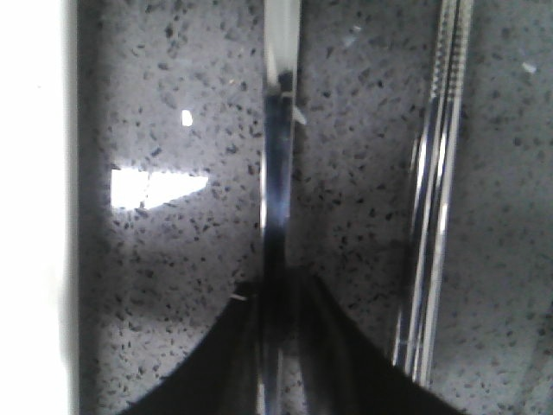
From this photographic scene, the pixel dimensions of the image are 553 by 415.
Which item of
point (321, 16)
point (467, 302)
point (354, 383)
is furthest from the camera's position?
point (467, 302)

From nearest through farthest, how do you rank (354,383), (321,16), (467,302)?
(354,383), (321,16), (467,302)

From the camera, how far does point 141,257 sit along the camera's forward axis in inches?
4.74

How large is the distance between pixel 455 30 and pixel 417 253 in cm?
6.1

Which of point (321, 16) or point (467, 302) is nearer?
point (321, 16)

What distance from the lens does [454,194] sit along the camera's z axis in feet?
0.394

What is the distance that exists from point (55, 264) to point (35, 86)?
0.047m

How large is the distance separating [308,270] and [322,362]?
45mm

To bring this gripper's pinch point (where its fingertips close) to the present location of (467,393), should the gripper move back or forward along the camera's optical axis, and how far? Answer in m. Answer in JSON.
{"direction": "forward", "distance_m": 0.021}

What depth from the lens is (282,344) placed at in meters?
0.127

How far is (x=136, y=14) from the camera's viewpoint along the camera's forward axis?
4.12 inches

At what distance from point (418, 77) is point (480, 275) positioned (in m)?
0.061

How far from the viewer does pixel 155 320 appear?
0.411 ft

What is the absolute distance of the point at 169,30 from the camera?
0.348ft

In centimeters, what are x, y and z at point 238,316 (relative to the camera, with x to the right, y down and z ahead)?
(-0.8, 2.6, 9.2)

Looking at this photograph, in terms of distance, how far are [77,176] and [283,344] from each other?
75 mm

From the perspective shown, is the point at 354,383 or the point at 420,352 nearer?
the point at 354,383

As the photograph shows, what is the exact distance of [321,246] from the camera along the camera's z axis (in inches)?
4.81

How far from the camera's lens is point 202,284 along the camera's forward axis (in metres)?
0.124

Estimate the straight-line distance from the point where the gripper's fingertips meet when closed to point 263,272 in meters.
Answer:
0.013

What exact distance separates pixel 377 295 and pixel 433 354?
28 millimetres

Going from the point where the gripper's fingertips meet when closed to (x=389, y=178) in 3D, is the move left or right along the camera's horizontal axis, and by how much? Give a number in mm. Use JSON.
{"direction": "right", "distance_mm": 29}

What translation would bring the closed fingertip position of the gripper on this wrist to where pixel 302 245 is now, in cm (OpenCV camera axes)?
(0.5, -1.8, 0.5)

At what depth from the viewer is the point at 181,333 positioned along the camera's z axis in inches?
5.00

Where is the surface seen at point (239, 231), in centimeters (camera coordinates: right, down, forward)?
(-1.0, 1.0, 12.0)

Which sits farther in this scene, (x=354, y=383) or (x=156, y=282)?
(x=156, y=282)

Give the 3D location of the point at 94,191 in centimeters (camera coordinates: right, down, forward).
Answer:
(-4.8, -0.2, 11.5)
